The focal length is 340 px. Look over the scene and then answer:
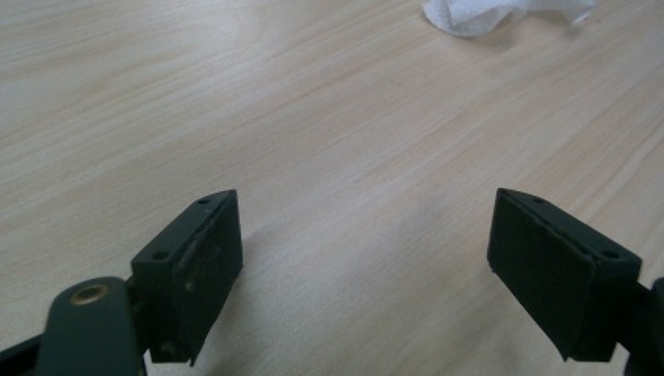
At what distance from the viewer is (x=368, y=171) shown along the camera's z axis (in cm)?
12.8

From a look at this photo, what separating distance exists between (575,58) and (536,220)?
0.15m

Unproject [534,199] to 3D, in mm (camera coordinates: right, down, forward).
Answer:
(53, 3, 87)

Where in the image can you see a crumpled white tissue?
(501,13)

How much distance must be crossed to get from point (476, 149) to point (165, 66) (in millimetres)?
136

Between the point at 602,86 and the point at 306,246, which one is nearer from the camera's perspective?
the point at 306,246

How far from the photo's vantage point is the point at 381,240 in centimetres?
11.4

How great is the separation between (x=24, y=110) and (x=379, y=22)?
15.9cm

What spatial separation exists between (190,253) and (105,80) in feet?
0.36

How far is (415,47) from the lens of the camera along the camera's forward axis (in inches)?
6.65

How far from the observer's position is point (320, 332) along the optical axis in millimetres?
97

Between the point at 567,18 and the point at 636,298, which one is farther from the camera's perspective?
the point at 567,18

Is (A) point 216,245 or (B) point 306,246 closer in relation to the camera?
(A) point 216,245

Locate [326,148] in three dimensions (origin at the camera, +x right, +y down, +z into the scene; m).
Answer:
(-0.001, -0.015, 0.131)

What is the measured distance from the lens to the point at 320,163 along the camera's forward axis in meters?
0.13

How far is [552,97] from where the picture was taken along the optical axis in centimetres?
16.2

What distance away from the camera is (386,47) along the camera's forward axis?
166 millimetres

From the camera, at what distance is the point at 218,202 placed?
3.27 inches
